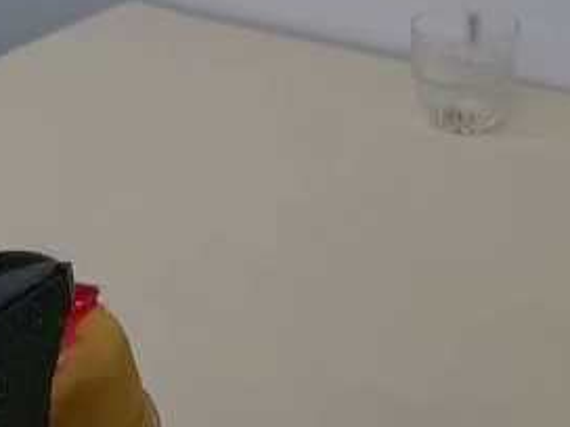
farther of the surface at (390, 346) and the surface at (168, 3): the surface at (168, 3)
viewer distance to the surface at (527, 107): 66.2 cm
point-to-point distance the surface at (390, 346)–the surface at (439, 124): 25.2 cm
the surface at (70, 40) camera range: 84.8 cm
